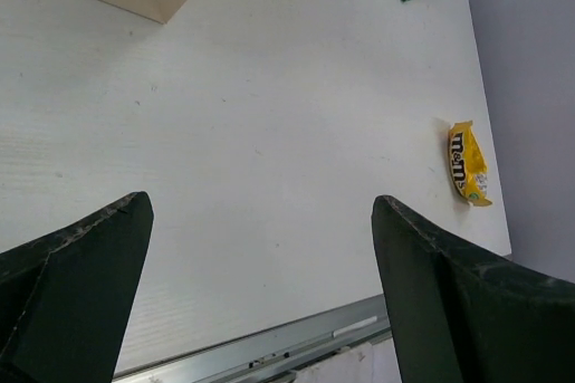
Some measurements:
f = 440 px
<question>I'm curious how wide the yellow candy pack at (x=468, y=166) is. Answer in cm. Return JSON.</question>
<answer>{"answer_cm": 4.8}</answer>
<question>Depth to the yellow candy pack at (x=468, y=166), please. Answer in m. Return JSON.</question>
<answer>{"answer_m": 0.620}</answer>
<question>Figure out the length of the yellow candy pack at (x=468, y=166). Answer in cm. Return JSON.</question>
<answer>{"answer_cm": 11.8}</answer>
